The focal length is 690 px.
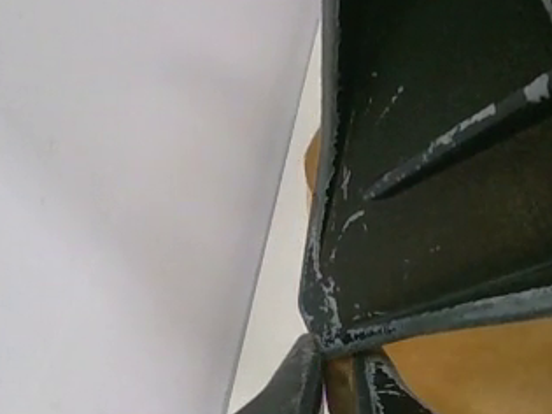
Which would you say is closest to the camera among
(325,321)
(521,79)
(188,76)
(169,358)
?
(521,79)

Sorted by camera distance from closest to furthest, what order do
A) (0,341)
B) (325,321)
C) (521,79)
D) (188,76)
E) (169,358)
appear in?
(521,79) → (325,321) → (0,341) → (188,76) → (169,358)

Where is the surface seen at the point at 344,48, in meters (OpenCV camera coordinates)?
(0.011, -0.024, 0.106)

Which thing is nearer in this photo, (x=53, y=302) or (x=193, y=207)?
(x=53, y=302)

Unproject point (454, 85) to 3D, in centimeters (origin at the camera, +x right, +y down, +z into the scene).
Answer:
(2.5, -1.7, 9.5)

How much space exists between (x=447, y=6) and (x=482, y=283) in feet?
0.130

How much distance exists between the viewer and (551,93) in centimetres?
8.1

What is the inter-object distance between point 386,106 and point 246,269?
0.631 metres

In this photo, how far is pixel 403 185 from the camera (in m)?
0.108

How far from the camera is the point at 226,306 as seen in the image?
0.726 meters

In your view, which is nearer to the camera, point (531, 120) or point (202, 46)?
point (531, 120)

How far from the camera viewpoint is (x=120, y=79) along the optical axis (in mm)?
610

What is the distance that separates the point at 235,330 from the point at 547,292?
2.192 feet

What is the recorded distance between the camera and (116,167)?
624 millimetres

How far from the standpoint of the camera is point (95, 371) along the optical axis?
0.655 m

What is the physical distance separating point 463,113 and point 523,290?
26 mm

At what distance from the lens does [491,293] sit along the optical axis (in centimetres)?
9.8

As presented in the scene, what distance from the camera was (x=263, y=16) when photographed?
26.61 inches

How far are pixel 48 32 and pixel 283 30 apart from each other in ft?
0.741

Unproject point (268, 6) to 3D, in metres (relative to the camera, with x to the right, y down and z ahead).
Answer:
(-0.005, -0.191, 0.678)

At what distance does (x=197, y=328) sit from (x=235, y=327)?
0.157 ft

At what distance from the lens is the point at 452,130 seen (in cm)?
9.6
